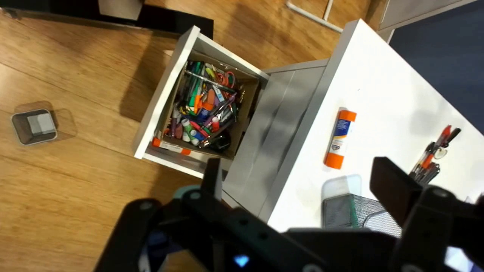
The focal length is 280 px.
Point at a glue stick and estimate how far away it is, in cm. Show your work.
Position in the image: (340, 139)
Edge pixels: (331, 167), (348, 110)
Span in pixels = √((348 - 331)² + (167 - 110)²) = 59 px
True span ≈ 10.9 cm
Distance from the camera = focal length × true span / span in pixels = 280 × 10.9 / 59 = 51.7 cm
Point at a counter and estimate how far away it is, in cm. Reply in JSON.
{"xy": [393, 110], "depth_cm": 57.3}
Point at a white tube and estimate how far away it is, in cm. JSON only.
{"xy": [172, 147], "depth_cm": 71.3}
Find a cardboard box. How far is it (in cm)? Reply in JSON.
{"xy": [244, 113], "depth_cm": 79.2}
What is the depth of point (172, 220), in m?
0.111
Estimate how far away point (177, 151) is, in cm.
71.8
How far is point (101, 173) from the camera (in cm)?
104.9
